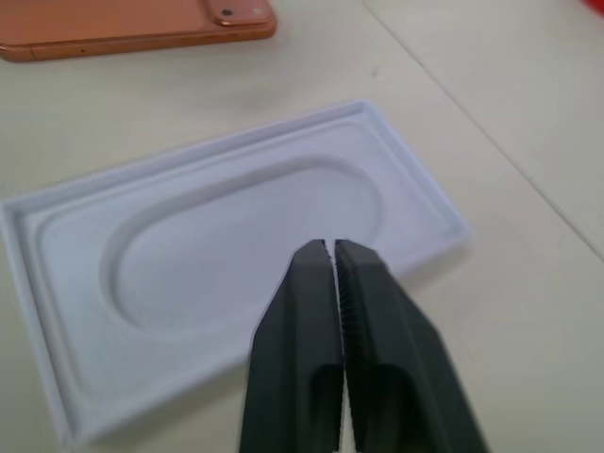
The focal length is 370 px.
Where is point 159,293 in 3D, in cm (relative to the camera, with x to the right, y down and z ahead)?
(-5.1, 2.5, 13.8)

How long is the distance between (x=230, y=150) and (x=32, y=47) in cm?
12.2

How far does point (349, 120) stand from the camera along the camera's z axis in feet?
0.673

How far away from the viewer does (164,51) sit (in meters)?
0.213

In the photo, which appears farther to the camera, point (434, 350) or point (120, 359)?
point (120, 359)

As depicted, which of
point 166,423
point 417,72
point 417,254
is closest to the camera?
point 166,423

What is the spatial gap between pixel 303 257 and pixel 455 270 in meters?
0.111

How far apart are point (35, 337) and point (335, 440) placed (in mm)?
106

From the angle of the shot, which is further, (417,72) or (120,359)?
(417,72)

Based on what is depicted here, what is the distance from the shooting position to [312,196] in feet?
0.581

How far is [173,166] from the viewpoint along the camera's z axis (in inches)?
6.54

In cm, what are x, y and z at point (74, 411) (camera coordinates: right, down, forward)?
(-6.6, 5.5, 10.9)

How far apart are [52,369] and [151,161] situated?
86mm

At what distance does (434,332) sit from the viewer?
0.065 m

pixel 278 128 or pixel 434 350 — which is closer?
pixel 434 350

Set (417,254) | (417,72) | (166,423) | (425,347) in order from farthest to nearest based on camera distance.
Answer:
(417,72) > (417,254) > (166,423) > (425,347)

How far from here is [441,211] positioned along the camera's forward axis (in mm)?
183

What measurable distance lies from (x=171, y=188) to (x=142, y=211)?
16mm

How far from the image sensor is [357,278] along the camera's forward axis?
7.2cm

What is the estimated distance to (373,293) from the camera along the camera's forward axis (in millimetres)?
68

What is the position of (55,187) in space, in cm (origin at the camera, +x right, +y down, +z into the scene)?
(-9.4, -1.5, 14.4)

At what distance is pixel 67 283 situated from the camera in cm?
13.2

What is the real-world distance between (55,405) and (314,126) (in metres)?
0.159
